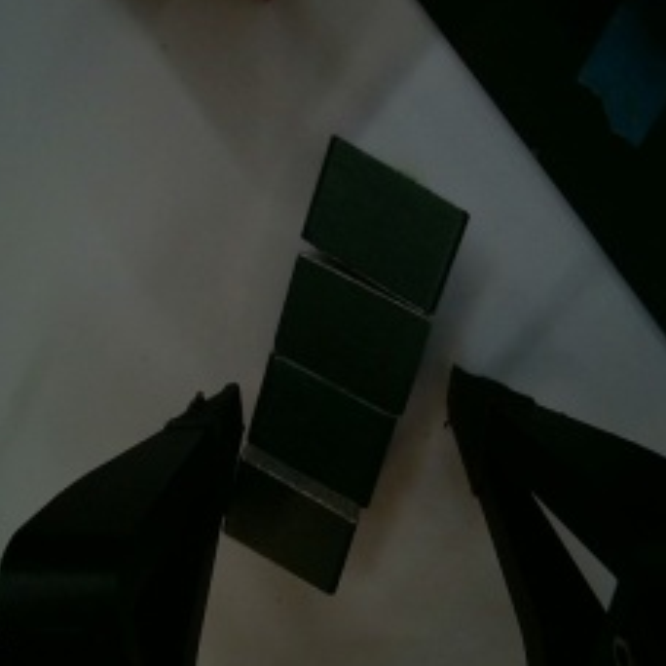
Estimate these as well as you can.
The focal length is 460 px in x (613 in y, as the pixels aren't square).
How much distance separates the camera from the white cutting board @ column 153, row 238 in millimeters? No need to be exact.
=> about 163 mm
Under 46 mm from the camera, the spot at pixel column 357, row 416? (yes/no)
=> no
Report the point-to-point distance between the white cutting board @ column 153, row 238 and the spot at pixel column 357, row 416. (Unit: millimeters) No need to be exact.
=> about 95 mm
